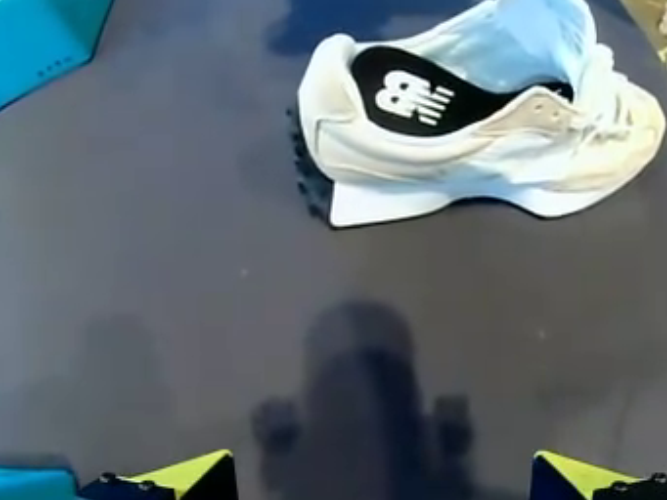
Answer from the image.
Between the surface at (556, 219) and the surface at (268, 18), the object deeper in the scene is the surface at (268, 18).
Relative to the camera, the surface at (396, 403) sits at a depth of 0.24 meters.
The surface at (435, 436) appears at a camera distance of 0.24 meters.
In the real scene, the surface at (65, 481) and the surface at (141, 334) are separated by 0.13 meters, point to point.
